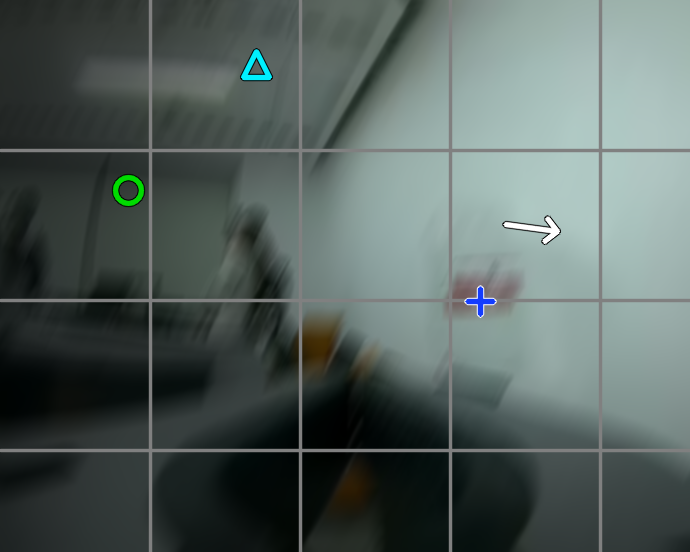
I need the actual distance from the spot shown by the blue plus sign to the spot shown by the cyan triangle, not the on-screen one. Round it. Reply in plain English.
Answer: In the real scene, the spot shown by the blue plus sign and the spot shown by the cyan triangle are separated by 2.5 m, point to point.
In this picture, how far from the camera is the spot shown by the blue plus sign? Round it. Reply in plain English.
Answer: In camera coordinates, the spot shown by the blue plus sign has a depth of 0.8 m.
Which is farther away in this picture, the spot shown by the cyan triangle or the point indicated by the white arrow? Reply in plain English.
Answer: In this photo, of the spot shown by the cyan triangle and the point indicated by the white arrow, the more distant one is the spot shown by the cyan triangle.
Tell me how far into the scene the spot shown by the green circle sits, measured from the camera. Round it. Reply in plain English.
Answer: The estimated depth of the spot shown by the green circle from the camera is 3.2 m.
